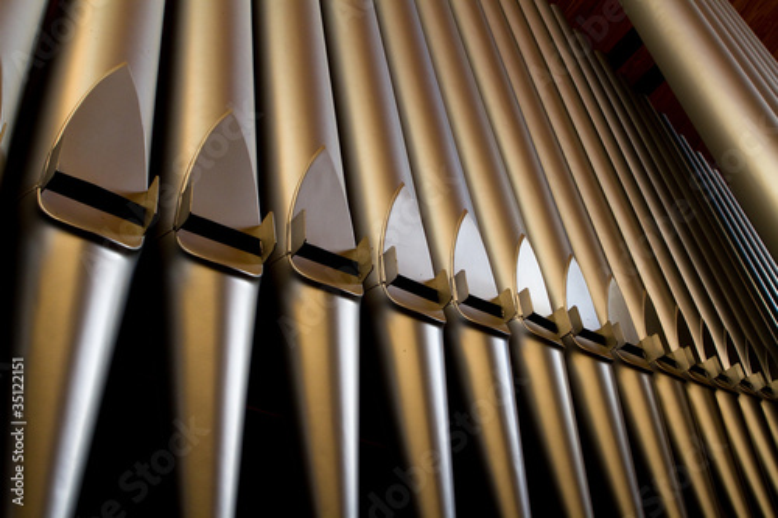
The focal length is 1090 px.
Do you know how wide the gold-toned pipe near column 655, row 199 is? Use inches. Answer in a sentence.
The real-world width of the gold-toned pipe near column 655, row 199 is close to 2.6 in.

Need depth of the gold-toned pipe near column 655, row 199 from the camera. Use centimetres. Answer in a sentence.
The distance between the lens and the gold-toned pipe near column 655, row 199 is 253.1 cm.

